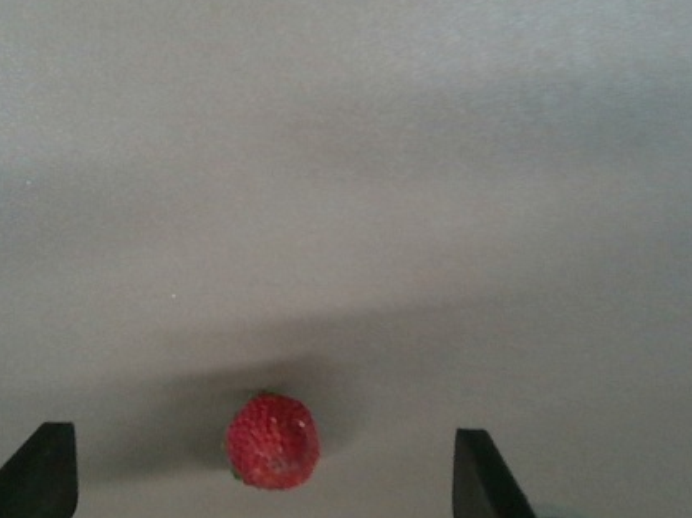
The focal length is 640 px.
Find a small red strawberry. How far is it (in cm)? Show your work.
Pixel: (270, 439)
Opposite edges: (273, 393), (273, 490)
Size in pixels = 490 − 393 = 97 px
Real size ≈ 3.0 cm
Distance from the camera = focal length × real size ÷ size in pixels = 640 × 3.0 ÷ 97 = 19.8 cm
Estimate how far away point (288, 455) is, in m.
0.199
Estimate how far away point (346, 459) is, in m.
0.229
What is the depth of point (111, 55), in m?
0.199
